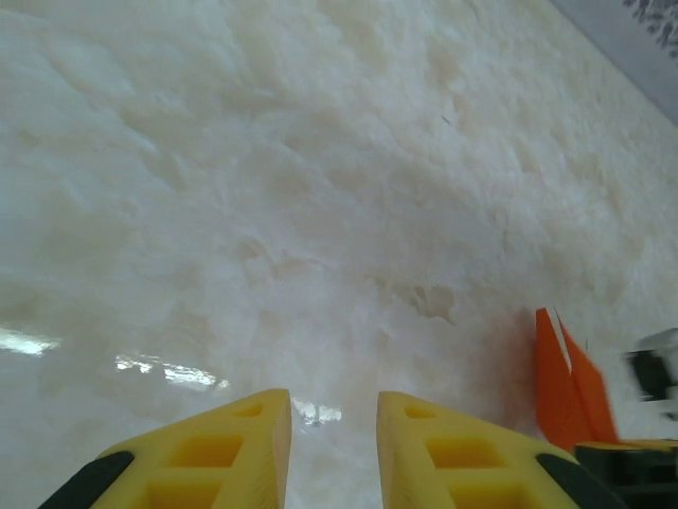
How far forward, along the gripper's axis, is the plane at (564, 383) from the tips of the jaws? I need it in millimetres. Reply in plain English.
To be level with the plane at (564, 383), the gripper must still advance 164 mm.
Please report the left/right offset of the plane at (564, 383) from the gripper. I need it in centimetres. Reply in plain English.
Seen from the wrist camera, the plane at (564, 383) is offset from the fingertips by 16.8 cm right.
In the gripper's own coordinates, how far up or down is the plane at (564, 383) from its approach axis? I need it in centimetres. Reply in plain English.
The gripper's vertical error to the plane at (564, 383), expressed in its own frame, is 14.4 cm down.
